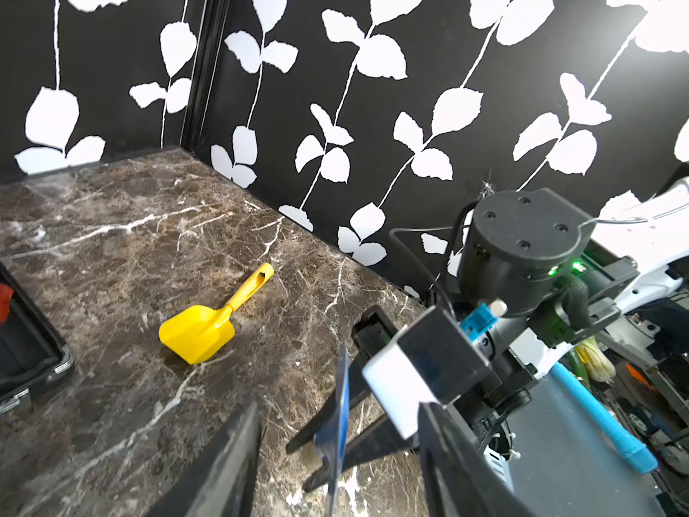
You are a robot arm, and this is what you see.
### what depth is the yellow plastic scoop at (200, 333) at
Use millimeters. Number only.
360

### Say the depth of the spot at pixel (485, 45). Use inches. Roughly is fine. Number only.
21

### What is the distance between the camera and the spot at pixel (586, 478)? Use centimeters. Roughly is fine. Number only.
54

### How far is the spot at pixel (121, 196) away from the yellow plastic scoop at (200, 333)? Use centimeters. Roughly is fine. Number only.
30

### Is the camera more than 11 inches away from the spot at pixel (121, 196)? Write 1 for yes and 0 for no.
1

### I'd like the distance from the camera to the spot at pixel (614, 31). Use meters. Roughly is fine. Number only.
0.49

